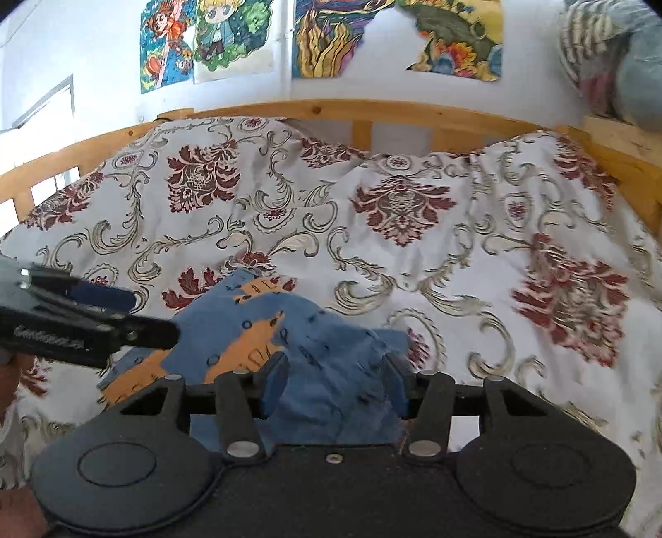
**Question:** From the camera, how far is the flowered bedspread at [414, 232], in meters?
**Answer:** It's 0.42 m away.

**Question:** Please compute the straight-line distance between the flowered bedspread at [414, 232] and the pants at [327, 364]. (Unit: meters)
**Answer:** Roughly 0.28 m.

**Question:** Judging from the image, how far is the spot at pixel [230, 106] from the spot at pixel [359, 27], in meters?
**Answer:** roughly 0.39 m

**Question:** Range to the spot at pixel [193, 314], in meters?
**Answer:** Roughly 0.24 m from the viewpoint.

**Question:** Depth to the spot at pixel [230, 106], please. (Unit: meters)
**Answer:** Maybe 0.68 m.

**Question:** From this vantage point, how far off is the pants at [327, 364], in meters?
**Answer:** It's about 0.20 m away.

**Question:** What's the camera's distance to the spot at pixel [274, 68], in meters?
**Answer:** It's roughly 0.66 m from the lens.

**Question:** Please estimate how far the spot at pixel [541, 231] lies from the spot at pixel [404, 104]. (Unit: meters)
**Answer:** Estimated: 0.44 m.

